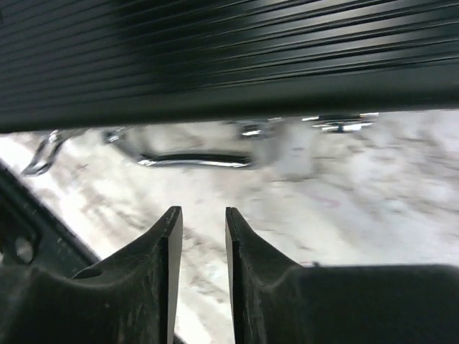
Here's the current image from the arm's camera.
Relative to where the hand is now, is the handle at pixel (193,160) left or right? Reply in plain English.
The answer is left.

What's the approach distance from the fingertips to the handle at pixel (193,160)? Reply in plain English.
2.6 in ahead.

